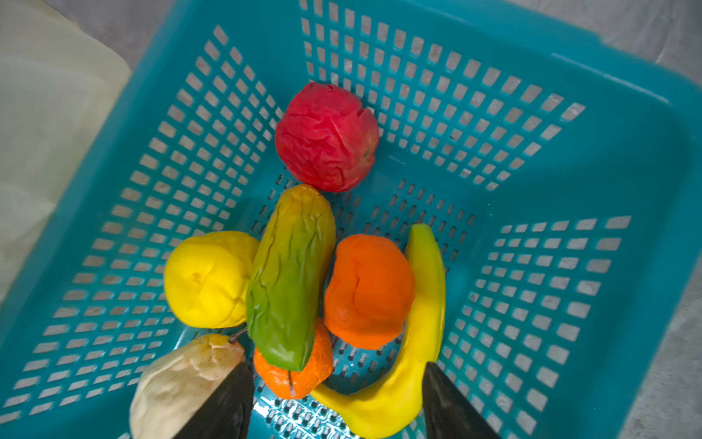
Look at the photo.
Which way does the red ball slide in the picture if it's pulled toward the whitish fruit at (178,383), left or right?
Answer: left
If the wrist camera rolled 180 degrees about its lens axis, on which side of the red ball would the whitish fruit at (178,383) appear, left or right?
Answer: right
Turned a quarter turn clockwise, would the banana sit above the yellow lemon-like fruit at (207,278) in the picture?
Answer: no
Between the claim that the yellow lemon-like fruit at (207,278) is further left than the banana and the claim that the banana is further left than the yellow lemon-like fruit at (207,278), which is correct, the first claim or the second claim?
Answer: the first claim
